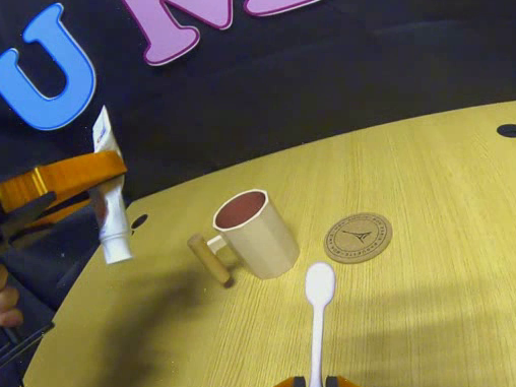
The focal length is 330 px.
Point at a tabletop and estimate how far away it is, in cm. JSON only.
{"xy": [514, 303], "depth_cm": 25.8}
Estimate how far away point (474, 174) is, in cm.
41.9
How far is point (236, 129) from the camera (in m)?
0.643
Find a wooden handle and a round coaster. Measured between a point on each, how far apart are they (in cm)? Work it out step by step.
Wooden handle: pixel (210, 259), depth: about 38.2 cm
Round coaster: pixel (359, 237), depth: about 41.7 cm
Gap in the image plane: about 18.6 cm
Depth gap = 41.7 - 38.2 = 3.5 cm
Straight-line distance = sqrt(gap in the image plane^2 + depth gap^2) = sqrt(18.6^2 + 3.5^2) = 18.9 cm
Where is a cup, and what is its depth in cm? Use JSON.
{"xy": [258, 234], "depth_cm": 37.6}
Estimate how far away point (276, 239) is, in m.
0.391
